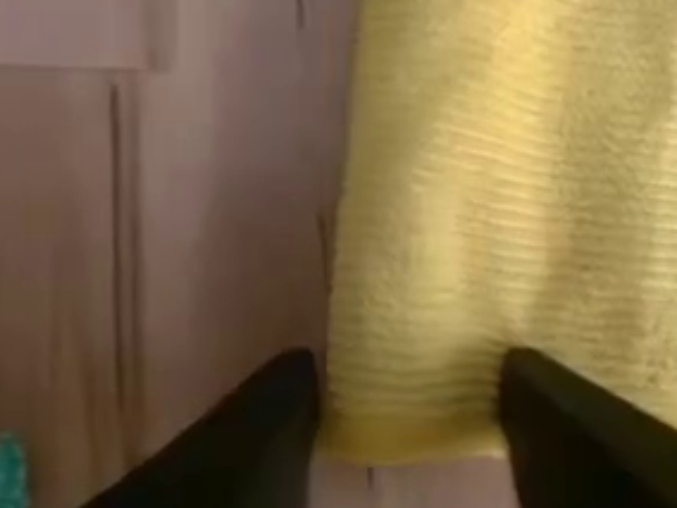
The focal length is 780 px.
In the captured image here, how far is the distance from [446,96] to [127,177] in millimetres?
43

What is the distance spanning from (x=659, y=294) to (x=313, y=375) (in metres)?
0.05

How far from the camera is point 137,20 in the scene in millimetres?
100

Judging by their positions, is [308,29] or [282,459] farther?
[308,29]

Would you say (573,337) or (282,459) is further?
(573,337)

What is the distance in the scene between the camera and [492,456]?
0.10 meters

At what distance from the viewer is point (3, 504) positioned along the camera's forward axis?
9.7cm

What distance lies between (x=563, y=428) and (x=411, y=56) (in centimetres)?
5.0

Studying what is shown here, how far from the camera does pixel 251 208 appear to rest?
0.10m

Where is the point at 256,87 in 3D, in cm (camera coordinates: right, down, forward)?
(-1.1, -2.2, 10.1)

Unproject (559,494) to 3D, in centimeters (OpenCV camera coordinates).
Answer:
(2.4, 2.6, 8.4)

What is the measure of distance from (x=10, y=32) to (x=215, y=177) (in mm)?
32

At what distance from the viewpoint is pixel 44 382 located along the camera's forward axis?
0.10 m

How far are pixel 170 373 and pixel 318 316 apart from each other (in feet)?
0.07

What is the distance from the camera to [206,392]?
0.10 m

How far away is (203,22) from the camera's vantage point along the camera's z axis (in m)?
0.10

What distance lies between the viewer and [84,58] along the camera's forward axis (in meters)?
0.10

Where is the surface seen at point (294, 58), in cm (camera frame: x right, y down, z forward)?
(-0.6, -2.6, 10.2)

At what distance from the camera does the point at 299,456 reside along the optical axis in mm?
90

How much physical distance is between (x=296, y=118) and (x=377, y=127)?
0.035 ft
